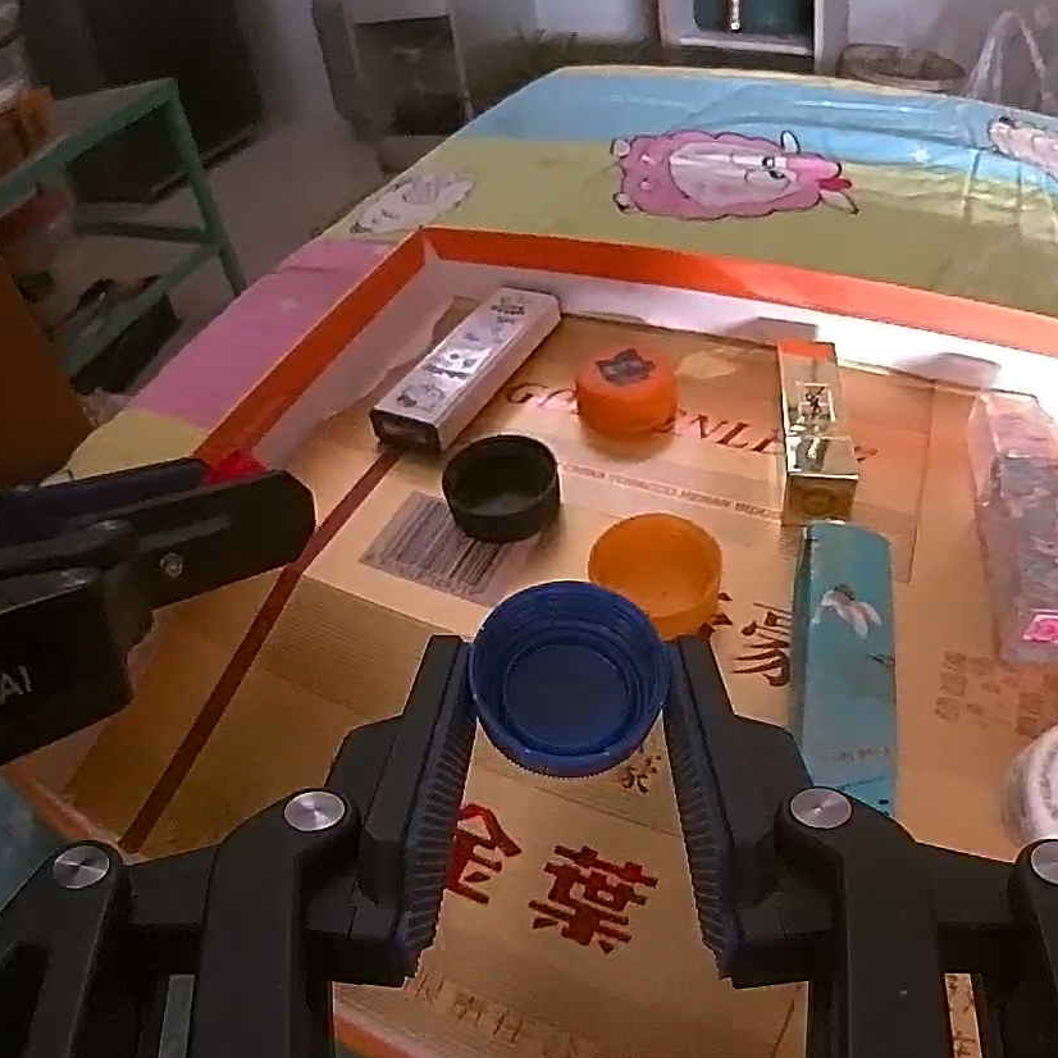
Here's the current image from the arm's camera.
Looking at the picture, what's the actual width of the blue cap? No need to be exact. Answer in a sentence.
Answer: Side to side, the width of the blue cap is about 3 centimeters.
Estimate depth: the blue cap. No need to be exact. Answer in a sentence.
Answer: From where the picture was taken, the blue cap is about 12 centimeters away.
